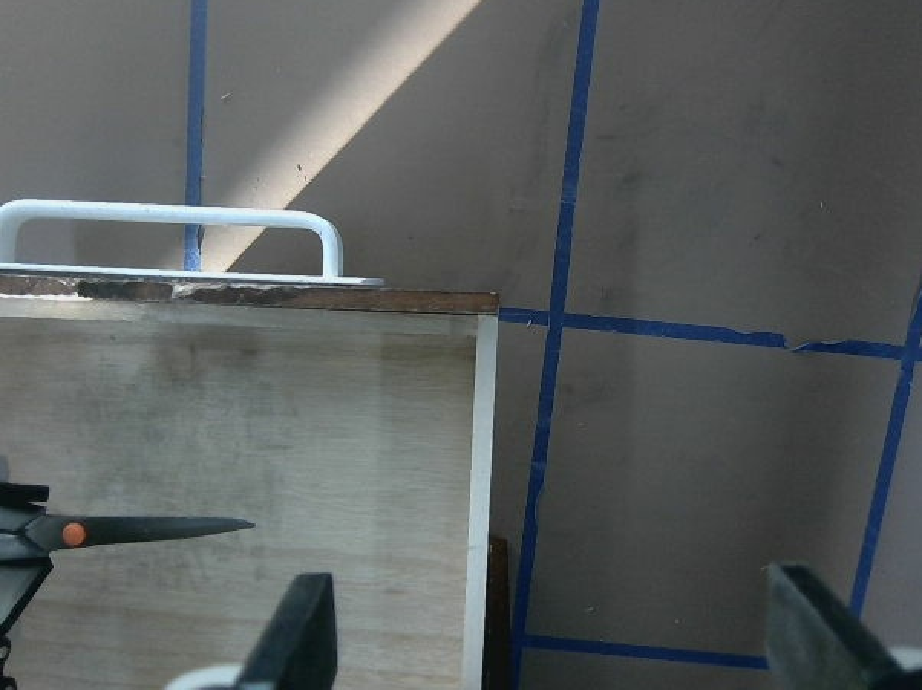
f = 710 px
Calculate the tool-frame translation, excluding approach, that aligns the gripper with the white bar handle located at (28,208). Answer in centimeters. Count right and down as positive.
-22.8, -9.4
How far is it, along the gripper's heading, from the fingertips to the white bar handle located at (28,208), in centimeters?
17.4
